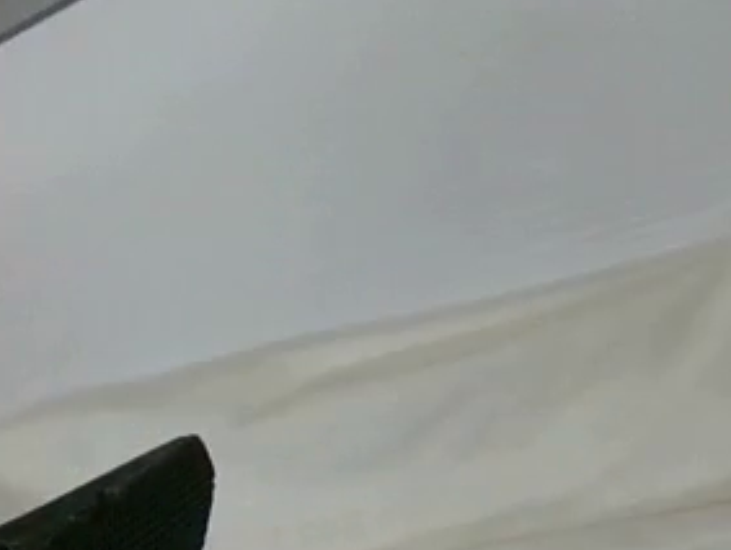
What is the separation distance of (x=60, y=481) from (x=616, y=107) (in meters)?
0.302

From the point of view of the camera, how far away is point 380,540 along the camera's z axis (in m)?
0.354

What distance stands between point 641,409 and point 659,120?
8.8 centimetres

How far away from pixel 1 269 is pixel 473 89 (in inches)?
10.79

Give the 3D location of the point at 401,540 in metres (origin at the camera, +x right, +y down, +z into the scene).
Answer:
(0.013, 0.092, 0.348)

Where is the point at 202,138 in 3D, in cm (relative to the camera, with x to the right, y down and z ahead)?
(-6.4, -5.5, 43.0)

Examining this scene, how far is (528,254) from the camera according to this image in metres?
0.326

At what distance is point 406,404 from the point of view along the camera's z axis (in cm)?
35.2

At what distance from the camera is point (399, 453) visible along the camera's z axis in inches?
13.87

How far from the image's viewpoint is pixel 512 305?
328 millimetres

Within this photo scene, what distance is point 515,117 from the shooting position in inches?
13.14

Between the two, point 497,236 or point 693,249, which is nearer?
point 693,249

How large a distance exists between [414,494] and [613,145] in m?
0.135

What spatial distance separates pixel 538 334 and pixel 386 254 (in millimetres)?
69

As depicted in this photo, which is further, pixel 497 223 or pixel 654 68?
pixel 497 223

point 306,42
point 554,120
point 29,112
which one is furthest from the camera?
point 29,112

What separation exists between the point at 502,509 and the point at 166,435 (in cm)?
16.2

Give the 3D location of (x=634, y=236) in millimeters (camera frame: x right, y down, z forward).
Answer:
(82, -12, 303)

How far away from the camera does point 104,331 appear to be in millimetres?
460

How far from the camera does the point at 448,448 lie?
1.114 feet

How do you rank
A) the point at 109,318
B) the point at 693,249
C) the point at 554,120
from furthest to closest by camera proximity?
the point at 109,318, the point at 554,120, the point at 693,249

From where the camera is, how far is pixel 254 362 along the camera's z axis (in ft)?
1.313

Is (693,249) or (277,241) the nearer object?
(693,249)
